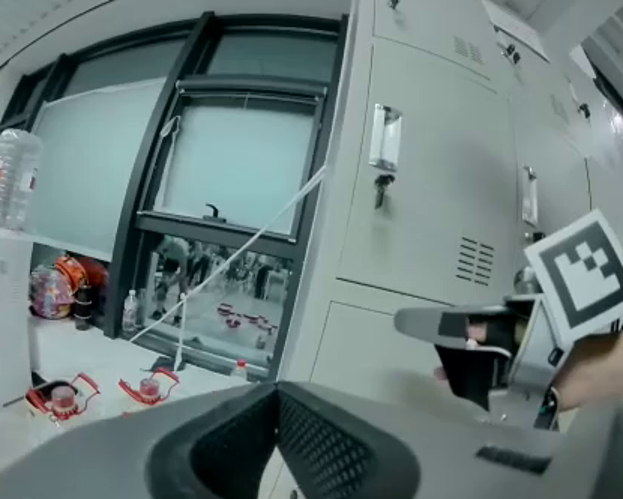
> does the camera sit more than 60 centimetres from point (171,191)
Yes or no?
Yes
> Estimate the distance from the camera to point (164,239). In centimetres, please. Tell me briefly.
The range from the camera to point (164,239) is 110.8 centimetres.
> Depth ordering question: point (249,459) in front of point (296,134) relative to the camera? Yes or no?
Yes
> Along the viewing direction, how far away is point (194,209)? In centimetres, please. Tell me briefly.
Point (194,209) is at a depth of 107.0 centimetres.
